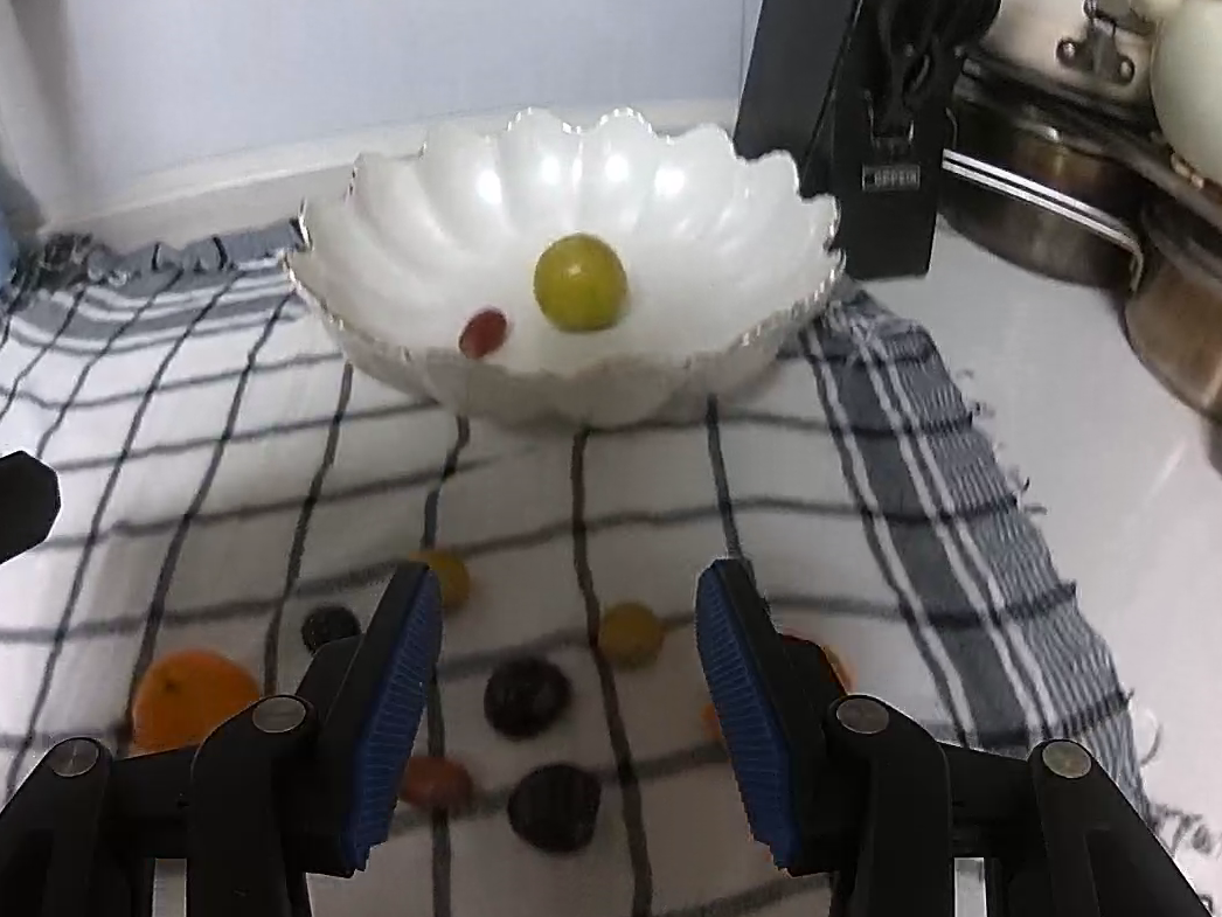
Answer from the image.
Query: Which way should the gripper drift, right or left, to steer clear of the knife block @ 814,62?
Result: left
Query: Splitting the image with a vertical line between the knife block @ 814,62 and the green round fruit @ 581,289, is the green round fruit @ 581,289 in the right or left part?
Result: left
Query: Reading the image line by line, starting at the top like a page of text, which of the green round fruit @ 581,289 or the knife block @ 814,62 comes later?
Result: the green round fruit
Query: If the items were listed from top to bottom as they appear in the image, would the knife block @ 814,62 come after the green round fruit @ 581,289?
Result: no
